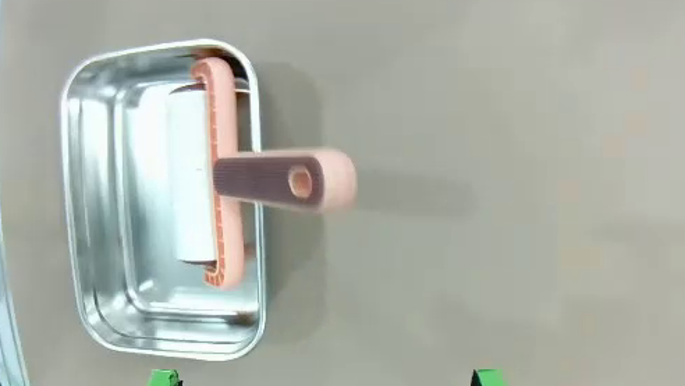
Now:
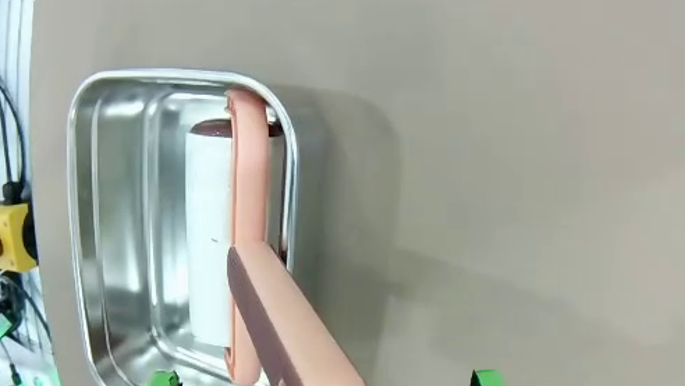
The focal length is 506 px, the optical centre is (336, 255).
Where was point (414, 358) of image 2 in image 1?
[355, 253]
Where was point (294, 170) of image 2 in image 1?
[257, 98]
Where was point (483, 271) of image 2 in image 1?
[393, 170]
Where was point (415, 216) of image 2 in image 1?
[336, 140]
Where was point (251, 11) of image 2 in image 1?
[196, 17]
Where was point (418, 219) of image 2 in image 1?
[339, 142]
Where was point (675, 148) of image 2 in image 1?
[508, 59]
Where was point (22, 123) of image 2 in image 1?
out of view
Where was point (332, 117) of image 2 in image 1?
[265, 82]
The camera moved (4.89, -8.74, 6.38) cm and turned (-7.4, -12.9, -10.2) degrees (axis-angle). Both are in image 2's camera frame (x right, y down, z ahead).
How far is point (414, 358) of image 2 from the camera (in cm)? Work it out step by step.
Match in image 1: (355, 253)
Lens distortion: small
Without the rotation = (355, 253) rotated by (7.4, 12.9, 10.2) degrees = (478, 200)
Disparity in y = 200 − 358 = -158 px
Pixels from centre = 200 − 255 = -55 px
Depth = (focal length × move down − pixels from centre × move ahead) / disparity = (506 × (-8.74) − (-55) × 6.38) / (-158) = (-4422.44 − (-350.9)) / (-158) = -4071.54 / (-158) = 25.8 cm
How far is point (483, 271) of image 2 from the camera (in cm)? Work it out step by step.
Match in image 1: (393, 170)
Lens distortion: small
Without the rotation = (393, 170) rotated by (7.4, 12.9, 10.2) degrees = (539, 117)
Disparity in y = 117 − 271 = -154 px
Pixels from centre = 117 − 255 = -138 px
Depth = (focal length × move down − pixels from centre × move ahead) / disparity = (506 × (-8.74) − (-138) × 6.38) / (-154) = (-4422.44 − (-880.44)) / (-154) = -3542 / (-154) = 23.0 cm
